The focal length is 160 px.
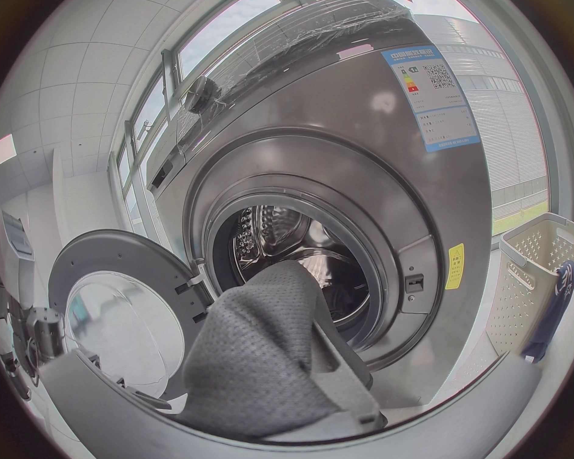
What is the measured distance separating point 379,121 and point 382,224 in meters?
0.10

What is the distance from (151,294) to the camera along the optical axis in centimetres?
24.6

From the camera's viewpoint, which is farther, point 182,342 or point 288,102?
point 182,342

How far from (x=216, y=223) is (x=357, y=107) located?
24.8cm

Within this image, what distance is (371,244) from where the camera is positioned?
158mm

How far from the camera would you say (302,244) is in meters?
0.52

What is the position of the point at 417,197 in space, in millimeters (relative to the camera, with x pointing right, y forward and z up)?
(124, 121, 31)

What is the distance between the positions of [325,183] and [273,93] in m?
0.12

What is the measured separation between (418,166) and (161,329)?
1.540 feet

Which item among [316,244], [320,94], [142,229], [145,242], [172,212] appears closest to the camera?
[320,94]

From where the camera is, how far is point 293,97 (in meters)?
0.14

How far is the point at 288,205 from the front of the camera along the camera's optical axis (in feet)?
0.60

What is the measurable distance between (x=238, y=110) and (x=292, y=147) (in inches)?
3.46

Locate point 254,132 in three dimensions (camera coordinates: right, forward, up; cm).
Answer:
(-3.9, 16.9, 11.7)

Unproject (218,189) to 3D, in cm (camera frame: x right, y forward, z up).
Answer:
(-10.6, 22.9, 6.3)

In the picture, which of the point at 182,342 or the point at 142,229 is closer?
the point at 182,342

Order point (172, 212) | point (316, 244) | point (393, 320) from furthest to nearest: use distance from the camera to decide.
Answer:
point (316, 244) → point (172, 212) → point (393, 320)

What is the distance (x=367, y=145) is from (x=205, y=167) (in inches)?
8.88

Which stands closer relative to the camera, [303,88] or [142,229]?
[303,88]

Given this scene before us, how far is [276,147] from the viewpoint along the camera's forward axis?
16.8cm

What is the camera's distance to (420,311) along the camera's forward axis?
5.80 inches

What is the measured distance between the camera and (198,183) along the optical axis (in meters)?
0.24

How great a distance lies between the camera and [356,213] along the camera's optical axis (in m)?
0.16
